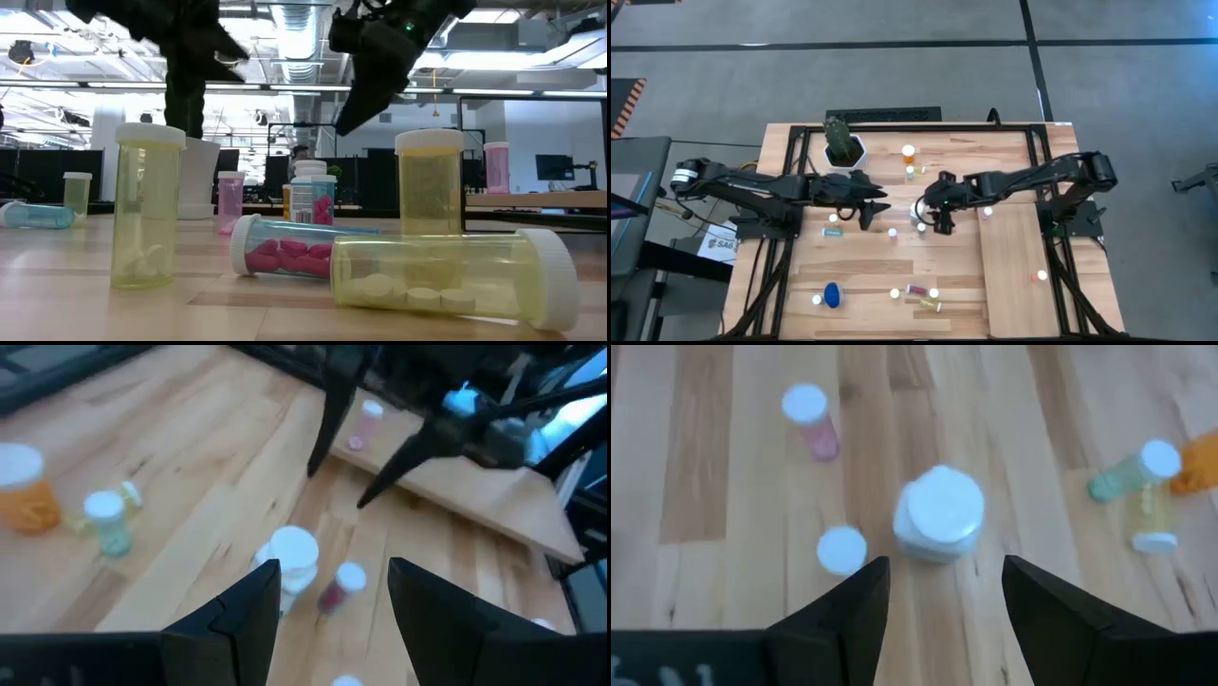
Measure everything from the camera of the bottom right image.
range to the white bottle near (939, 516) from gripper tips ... 48mm.
